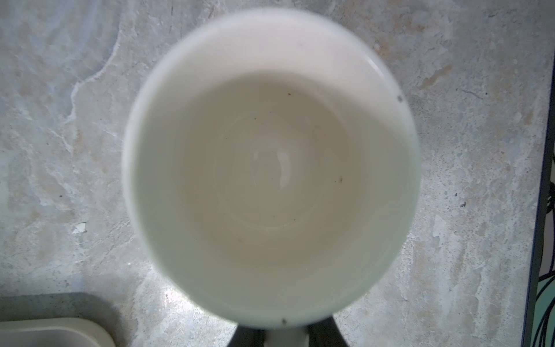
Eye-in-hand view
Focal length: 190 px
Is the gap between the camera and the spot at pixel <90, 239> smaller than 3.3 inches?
No
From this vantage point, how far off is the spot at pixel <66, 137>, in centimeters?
About 13.6 centimeters from the camera.
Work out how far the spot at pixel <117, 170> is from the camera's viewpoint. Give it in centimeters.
It's about 14.1 centimeters away.
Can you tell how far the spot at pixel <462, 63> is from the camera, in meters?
Looks like 0.152 meters.
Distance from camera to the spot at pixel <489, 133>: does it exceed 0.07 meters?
Yes
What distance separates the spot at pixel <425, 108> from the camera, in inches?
I'd estimate 6.0 inches.
